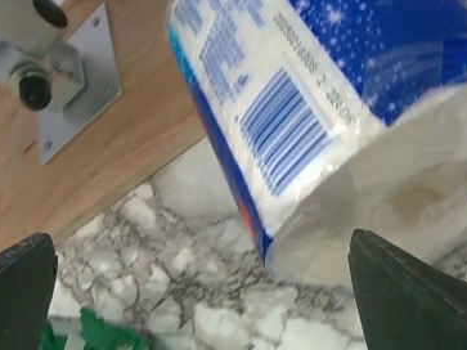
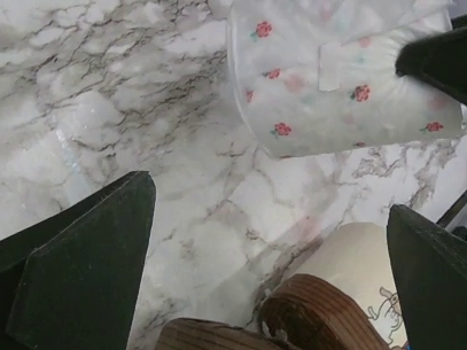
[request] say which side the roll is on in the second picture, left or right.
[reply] Right
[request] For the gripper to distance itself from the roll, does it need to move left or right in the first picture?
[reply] Left
